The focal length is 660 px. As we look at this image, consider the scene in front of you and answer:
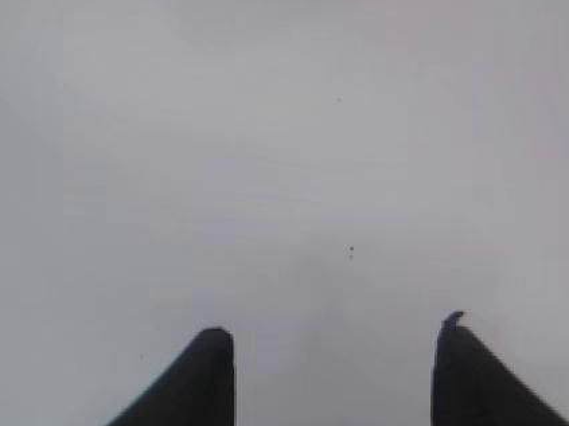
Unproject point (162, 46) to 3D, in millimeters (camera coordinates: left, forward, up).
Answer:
(51, 282, 70)

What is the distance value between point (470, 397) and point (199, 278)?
0.690ft

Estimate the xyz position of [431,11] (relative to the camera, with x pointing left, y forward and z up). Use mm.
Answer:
(-65, 289, 89)

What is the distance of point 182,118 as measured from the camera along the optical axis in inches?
11.26

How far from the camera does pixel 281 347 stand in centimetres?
30.0

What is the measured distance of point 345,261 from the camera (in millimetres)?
298

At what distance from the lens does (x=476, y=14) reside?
0.291 meters

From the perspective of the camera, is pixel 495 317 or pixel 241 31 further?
pixel 495 317

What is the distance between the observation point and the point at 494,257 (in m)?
0.303

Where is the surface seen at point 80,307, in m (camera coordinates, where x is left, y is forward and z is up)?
(0.087, 0.291, -0.040)

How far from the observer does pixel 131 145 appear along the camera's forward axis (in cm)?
28.6

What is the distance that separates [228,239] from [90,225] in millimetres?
58

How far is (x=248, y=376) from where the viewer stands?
300mm

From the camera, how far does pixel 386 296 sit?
0.301m

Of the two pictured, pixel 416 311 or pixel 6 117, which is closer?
pixel 6 117

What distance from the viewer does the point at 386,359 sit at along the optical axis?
30.4cm

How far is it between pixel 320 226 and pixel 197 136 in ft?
0.220

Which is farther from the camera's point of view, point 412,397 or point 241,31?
point 412,397

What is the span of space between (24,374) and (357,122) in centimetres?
17.9

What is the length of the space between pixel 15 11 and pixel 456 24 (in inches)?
7.33

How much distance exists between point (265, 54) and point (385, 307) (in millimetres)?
125
